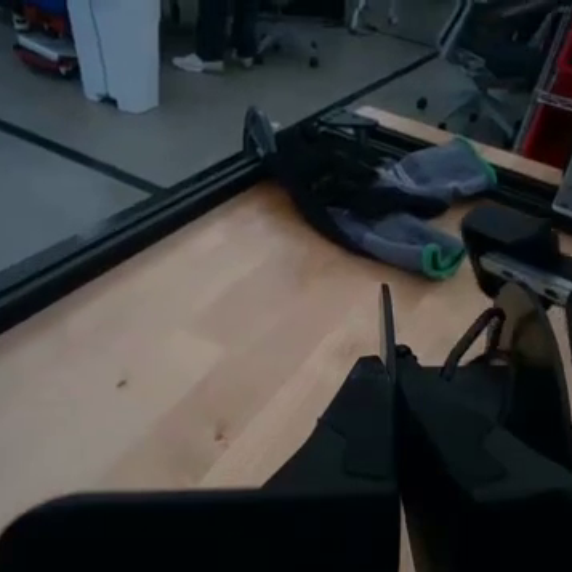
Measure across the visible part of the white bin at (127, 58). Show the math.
Real size ≈ 34.9 cm
Opposite edges: (79, 56), (159, 56)
Size in the image = 159 - 79 = 80 px
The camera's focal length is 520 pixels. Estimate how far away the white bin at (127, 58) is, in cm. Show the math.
Distance from the camera = focal length * real size / size in the image = 520 * 34.9 / 80 = 226.8 cm
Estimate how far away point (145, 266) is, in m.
0.41
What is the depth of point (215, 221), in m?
0.47
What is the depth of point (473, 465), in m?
0.06
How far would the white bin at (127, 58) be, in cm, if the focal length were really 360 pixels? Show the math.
Distance from the camera = focal length * real size / size in the image = 360 * 34.9 / 80 = 157.1 cm
